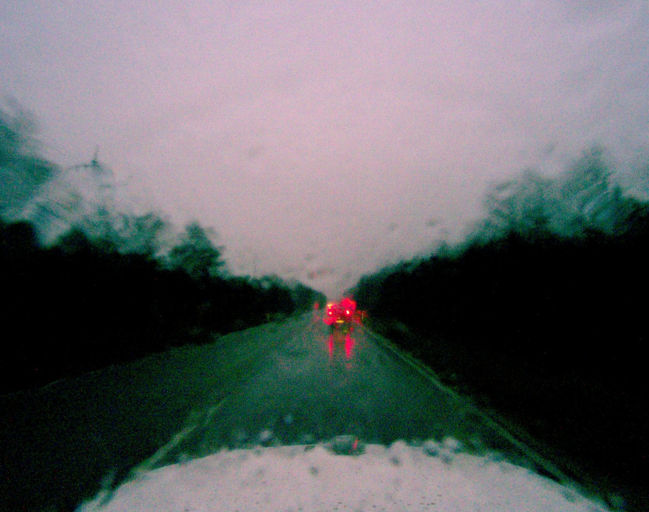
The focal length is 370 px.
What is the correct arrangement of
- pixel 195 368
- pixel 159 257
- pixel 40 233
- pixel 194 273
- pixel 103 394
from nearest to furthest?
pixel 103 394 → pixel 195 368 → pixel 40 233 → pixel 159 257 → pixel 194 273

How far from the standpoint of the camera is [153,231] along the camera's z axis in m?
26.4

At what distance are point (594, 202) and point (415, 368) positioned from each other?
17.0 metres

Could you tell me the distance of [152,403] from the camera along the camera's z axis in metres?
5.74

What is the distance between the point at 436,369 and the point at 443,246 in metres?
22.7

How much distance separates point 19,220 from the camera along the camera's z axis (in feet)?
44.3

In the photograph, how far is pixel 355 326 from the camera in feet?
77.0

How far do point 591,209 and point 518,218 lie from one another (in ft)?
12.9

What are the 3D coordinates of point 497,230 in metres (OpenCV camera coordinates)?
(8.93, -1.21, 19.44)

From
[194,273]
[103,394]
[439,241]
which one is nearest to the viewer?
[103,394]

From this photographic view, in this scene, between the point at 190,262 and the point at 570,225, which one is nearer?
the point at 570,225

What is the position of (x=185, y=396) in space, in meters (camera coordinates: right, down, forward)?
(-2.38, 2.37, 6.19)

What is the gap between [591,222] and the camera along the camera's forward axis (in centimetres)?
1969

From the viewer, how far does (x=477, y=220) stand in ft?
65.1

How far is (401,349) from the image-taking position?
12811mm

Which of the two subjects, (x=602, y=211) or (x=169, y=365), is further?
(x=602, y=211)

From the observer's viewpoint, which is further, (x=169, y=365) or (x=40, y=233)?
(x=40, y=233)

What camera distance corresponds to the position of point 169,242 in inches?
1067

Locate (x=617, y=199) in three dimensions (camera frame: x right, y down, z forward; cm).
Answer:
(1449, -267, 1878)

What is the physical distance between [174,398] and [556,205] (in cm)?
1942

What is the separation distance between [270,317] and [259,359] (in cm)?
2630

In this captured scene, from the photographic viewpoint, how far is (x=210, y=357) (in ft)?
36.4

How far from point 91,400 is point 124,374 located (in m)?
2.43
